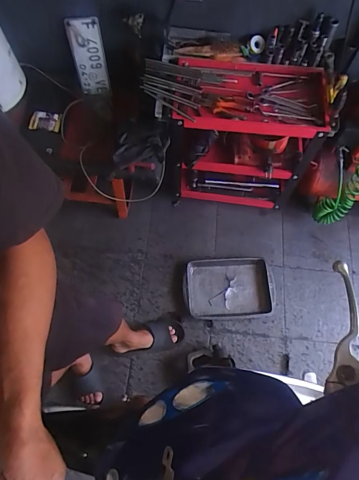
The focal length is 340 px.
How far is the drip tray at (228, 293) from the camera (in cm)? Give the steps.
Edge pixels: (182, 288), (274, 288)
Real size ≈ 37.8 cm
Apparent size = 274 - 182 = 92 px
Distance = focal length * real size / apparent size = 340 * 37.8 / 92 = 139.7 cm
